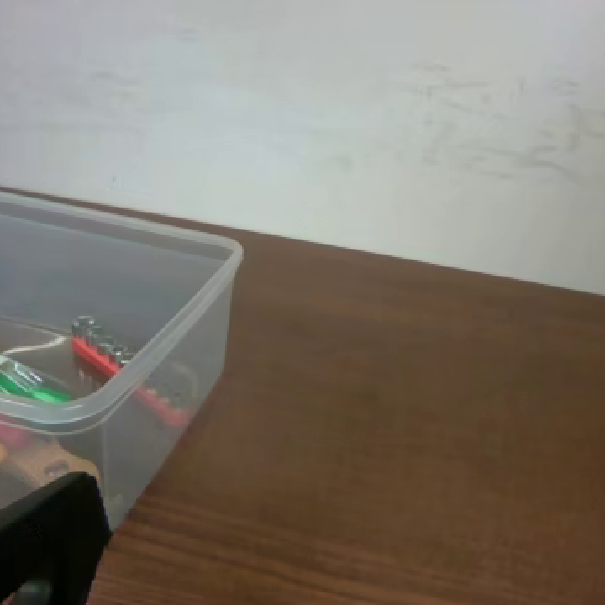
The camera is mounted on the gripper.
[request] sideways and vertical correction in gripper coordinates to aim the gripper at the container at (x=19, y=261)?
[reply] 25.0 cm to the left / 6.6 cm down
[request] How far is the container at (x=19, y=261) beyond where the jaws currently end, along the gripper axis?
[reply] 29.6 cm
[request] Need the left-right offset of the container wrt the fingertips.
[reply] 25.0 cm to the left
